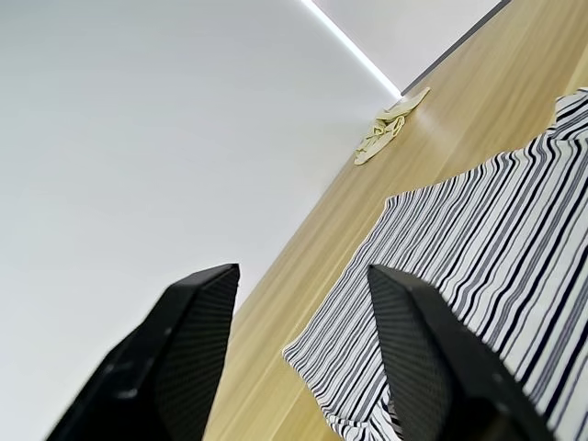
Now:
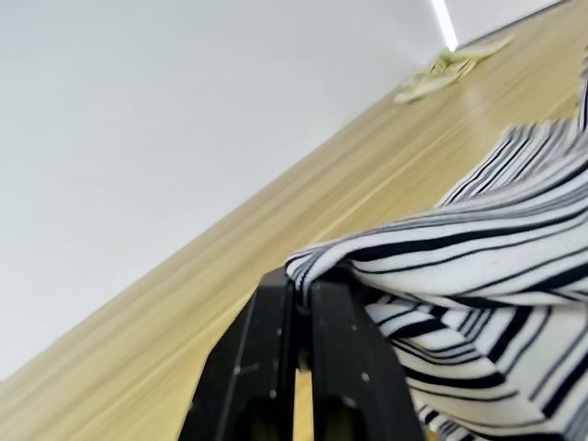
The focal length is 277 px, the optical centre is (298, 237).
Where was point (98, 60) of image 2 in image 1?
[116, 212]
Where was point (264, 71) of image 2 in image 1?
[239, 174]
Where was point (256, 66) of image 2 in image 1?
[232, 173]
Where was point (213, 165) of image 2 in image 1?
[219, 258]
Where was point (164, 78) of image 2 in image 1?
[166, 207]
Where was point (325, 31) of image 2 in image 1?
[278, 128]
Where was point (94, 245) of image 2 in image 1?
hidden
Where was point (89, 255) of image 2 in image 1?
hidden
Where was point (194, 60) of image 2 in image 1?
[185, 187]
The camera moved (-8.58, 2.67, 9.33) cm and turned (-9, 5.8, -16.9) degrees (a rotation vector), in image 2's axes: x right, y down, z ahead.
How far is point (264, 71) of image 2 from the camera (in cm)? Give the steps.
Same point in image 1: (239, 174)
Lens distortion: small
Corrected for the turn = (239, 174) rotated by (9, -5.8, 16.9) degrees = (235, 104)
Parallax in y = 104 - 71 = 33 px
Pixels from centre = 104 - 237 = -133 px
Depth = (focal length * move down - pixels from centre * move ahead) / parallax = (277 * 2.67 - (-133) * 9.33) / 33 = (739.59 - (-1240.89)) / 33 = 1980.48 / 33 = 60.0 cm
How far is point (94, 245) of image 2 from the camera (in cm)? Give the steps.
Same point in image 1: hidden, so can't triangulate
Depth by eye: about 54.2 cm
